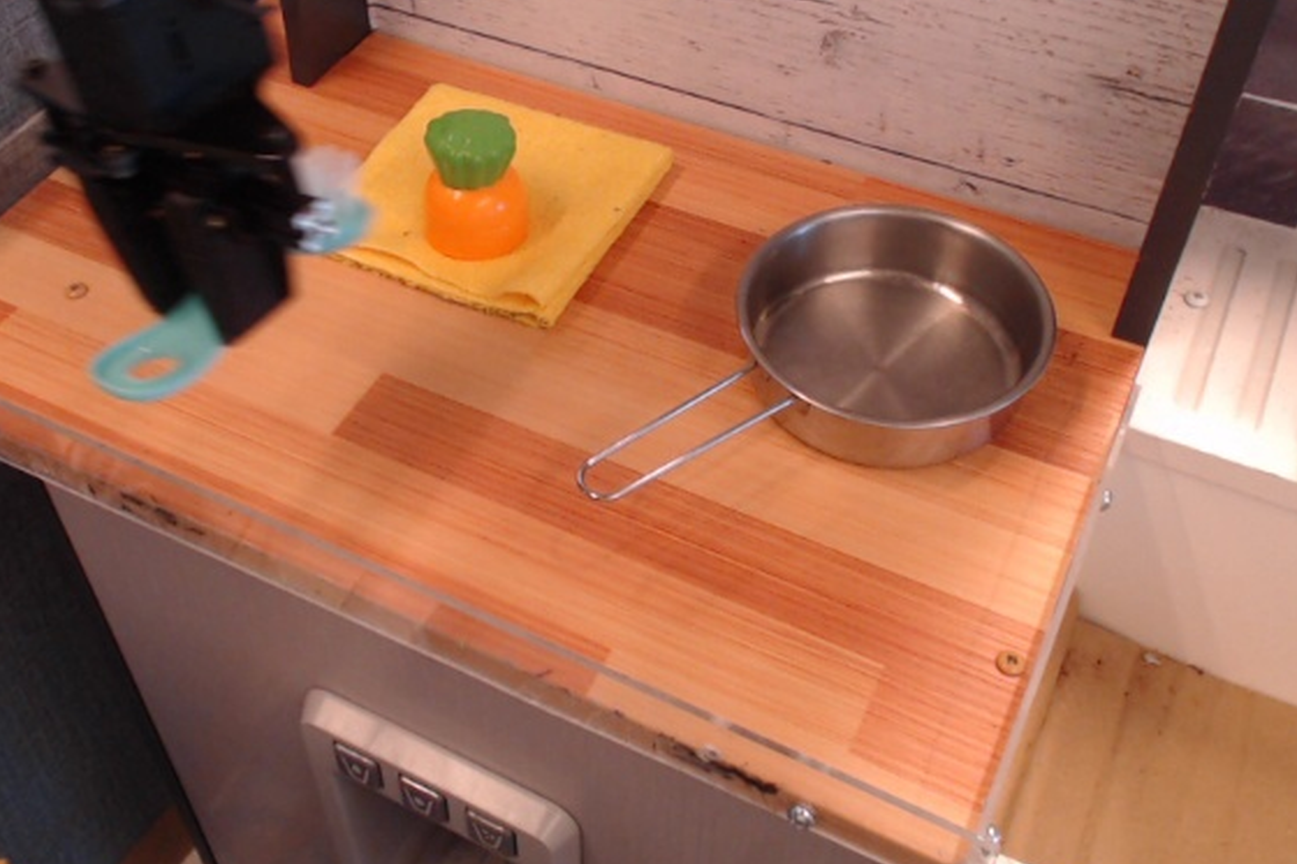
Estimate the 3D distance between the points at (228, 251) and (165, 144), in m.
0.040
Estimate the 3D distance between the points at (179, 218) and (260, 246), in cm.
2.8
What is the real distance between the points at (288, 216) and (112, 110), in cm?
5.4
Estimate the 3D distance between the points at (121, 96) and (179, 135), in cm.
1.8
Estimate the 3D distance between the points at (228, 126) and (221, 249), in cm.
3.3
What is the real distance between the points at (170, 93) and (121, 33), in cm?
2.1
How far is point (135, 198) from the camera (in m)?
0.381
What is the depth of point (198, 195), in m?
0.347
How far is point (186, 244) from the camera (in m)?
0.362
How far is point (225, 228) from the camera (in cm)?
35.5
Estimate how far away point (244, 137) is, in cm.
33.5
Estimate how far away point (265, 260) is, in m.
0.381
